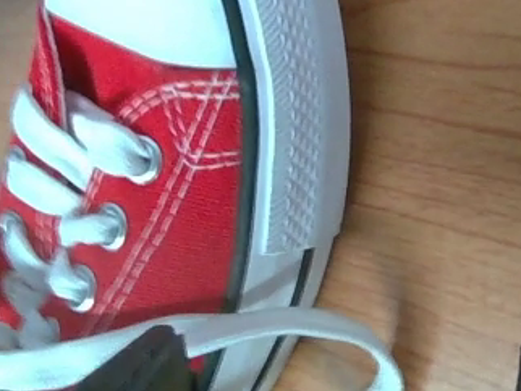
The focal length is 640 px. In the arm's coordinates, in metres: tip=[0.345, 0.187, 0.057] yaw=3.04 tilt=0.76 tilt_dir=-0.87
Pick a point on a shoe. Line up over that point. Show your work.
Shoe: at (169, 184)
Where the gripper would land: (480, 305)
Error right in the picture: about -0.049 m
Error up in the picture: about 0.025 m
Picture right, in the arm's axes = (cos(yaw), sin(yaw)) = (cos(3.04), sin(3.04)) = (-0.995, 0.101)
Picture up, in the arm's axes = (-sin(yaw), cos(yaw)) = (-0.101, -0.995)
Move = error right * picture right + error up * picture up = -0.049 * (-0.995, 0.101) + 0.025 * (-0.101, -0.995) = (0.046, -0.030) m
Goal = tip + move = (0.345, 0.187) + (0.046, -0.030) = (0.391, 0.157) m
Distance to move = sqrt(0.046^2 + (-0.030)^2) = 0.055 m
Already lined up (within 0.02 m)? 0.055 >= 0.02, so no
